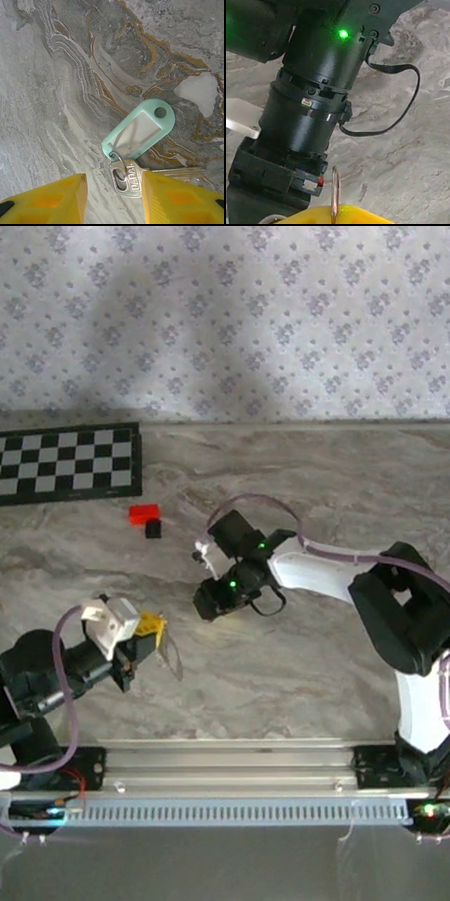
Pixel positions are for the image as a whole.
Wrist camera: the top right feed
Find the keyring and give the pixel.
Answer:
(335, 188)

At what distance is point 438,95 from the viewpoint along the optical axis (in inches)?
20.37

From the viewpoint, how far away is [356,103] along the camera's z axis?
49.3 cm

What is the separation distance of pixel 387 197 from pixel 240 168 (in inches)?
7.25

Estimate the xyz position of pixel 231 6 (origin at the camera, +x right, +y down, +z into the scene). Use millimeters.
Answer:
(-65, -65, 219)

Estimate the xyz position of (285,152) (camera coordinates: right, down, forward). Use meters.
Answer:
(-0.037, 0.028, 0.260)

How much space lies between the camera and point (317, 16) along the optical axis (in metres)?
0.223

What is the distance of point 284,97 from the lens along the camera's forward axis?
0.828ft

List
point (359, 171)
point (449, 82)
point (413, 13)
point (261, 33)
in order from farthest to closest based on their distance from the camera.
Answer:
point (413, 13)
point (449, 82)
point (359, 171)
point (261, 33)

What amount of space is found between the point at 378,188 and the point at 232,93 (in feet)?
0.771

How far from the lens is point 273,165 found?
0.246m

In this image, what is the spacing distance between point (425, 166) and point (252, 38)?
0.266 m

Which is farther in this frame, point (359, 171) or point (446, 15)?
point (446, 15)

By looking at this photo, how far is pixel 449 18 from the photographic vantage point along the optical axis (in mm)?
700

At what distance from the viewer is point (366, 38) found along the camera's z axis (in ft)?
0.730

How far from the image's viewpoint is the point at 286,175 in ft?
0.813

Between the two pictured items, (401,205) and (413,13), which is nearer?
(401,205)

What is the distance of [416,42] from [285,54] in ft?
1.383
